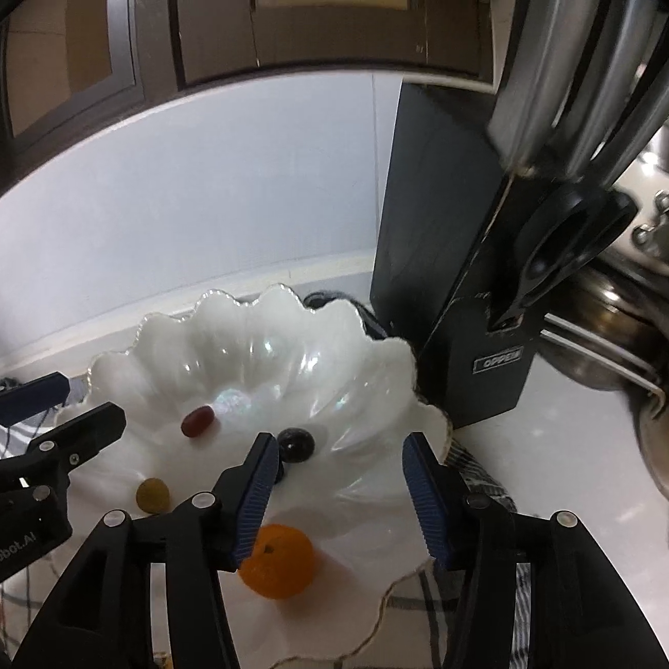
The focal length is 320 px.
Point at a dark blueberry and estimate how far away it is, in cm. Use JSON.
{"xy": [296, 444], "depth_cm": 20.5}
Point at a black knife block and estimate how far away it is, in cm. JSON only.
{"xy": [454, 268], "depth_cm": 14.2}
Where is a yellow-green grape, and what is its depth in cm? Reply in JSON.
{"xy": [153, 495], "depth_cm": 18.6}
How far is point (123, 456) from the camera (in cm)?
20.9
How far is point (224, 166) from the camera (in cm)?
22.9
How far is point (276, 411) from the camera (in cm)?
24.9
